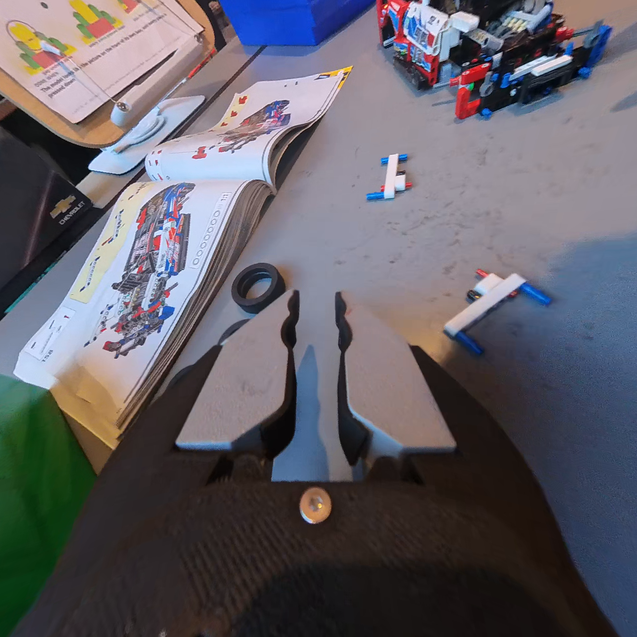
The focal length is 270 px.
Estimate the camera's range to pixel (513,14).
24.6 centimeters
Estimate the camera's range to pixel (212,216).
24.6 centimeters
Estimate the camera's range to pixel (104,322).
24.6 centimeters
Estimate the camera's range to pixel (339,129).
31.2 centimeters
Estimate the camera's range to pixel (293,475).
15.1 centimeters
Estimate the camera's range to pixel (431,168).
23.6 centimeters
